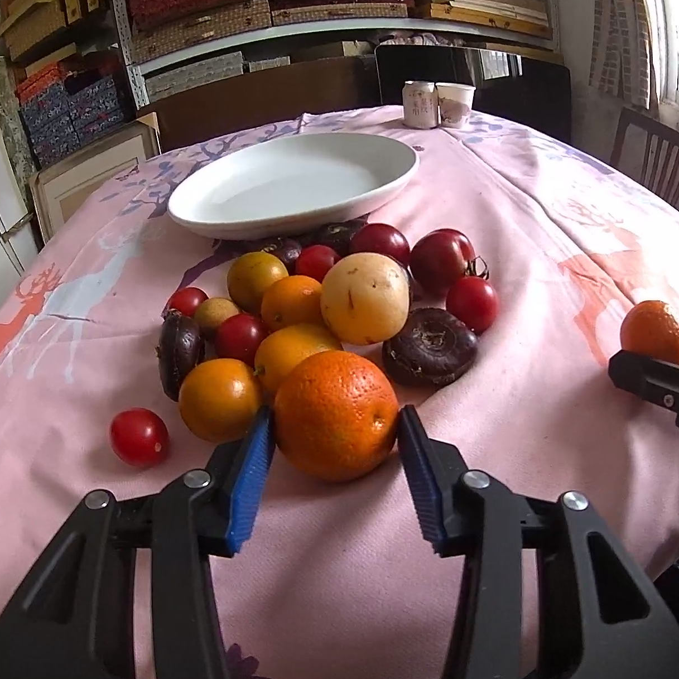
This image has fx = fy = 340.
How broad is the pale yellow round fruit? About 4.0 centimeters
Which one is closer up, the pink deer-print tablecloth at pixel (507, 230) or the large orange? The large orange
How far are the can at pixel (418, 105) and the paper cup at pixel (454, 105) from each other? About 6.6 centimeters
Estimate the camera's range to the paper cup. About 49.4 centimeters
